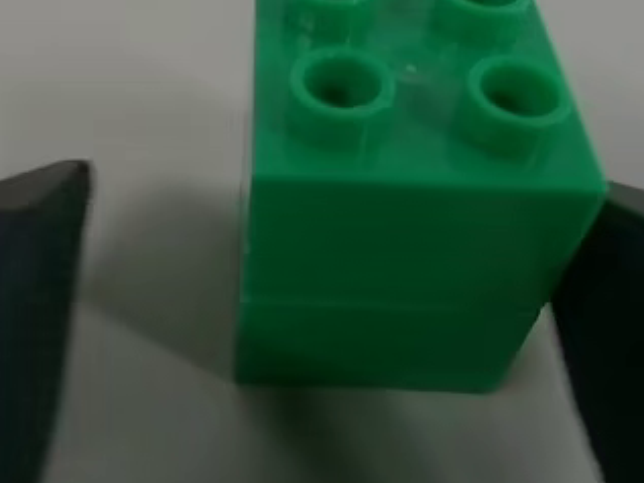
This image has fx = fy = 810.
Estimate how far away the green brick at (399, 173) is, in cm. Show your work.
True size ≈ 3.3 cm
Endpoints: (249, 165), (606, 185)
Apparent size = √((606 - 249)² + (185 - 165)²) = 358 px
Depth = focal length · true size / apparent size = 810 · 3.3 / 358 = 7.5 cm
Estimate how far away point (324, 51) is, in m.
0.081
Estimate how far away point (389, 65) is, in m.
0.086
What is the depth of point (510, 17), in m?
0.085
